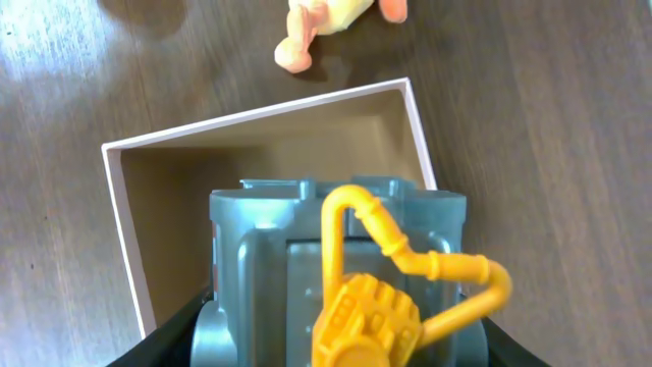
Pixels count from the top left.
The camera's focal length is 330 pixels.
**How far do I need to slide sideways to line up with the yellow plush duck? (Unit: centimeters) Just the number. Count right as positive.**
-0.5

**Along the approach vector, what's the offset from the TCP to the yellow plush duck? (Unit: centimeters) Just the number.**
21.5

